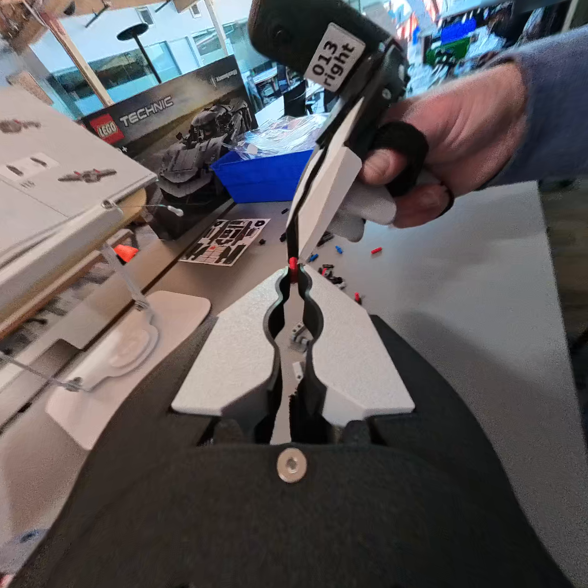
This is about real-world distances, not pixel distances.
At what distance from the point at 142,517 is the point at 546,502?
231mm

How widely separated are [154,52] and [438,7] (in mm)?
5388

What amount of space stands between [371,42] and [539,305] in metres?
0.266

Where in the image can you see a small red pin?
(293, 273)

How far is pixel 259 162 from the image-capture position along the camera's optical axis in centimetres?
49.9

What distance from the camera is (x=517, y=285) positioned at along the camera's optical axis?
25.5 cm

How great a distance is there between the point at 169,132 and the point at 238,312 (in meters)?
0.608

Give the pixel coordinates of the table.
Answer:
(461, 318)

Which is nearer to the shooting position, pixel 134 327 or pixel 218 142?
pixel 134 327

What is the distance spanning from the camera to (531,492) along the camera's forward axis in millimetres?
157

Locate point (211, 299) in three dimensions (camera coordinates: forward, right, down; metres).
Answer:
(0.398, -0.134, 0.009)

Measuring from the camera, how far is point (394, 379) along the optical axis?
7.1 centimetres

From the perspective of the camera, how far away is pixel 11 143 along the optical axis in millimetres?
275

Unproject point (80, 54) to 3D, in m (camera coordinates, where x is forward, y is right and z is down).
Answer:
(4.480, -3.885, -4.352)

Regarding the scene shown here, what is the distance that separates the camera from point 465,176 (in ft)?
0.614

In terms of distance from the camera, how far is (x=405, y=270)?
315mm

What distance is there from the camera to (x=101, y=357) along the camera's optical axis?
14.76 inches

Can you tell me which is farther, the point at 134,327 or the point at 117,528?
the point at 134,327

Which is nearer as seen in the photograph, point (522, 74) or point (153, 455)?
point (153, 455)
